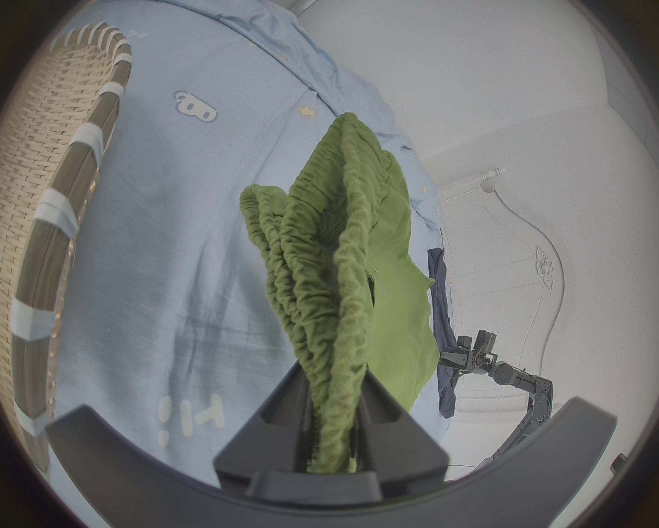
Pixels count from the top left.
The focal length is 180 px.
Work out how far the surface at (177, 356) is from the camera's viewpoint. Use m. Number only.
0.077

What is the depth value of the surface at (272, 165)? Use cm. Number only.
16.9

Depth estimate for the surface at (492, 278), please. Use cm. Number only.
73.8

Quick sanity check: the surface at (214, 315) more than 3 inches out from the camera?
Yep.

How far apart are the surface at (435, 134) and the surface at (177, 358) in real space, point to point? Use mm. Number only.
1856

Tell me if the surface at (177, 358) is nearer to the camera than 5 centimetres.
Nope.

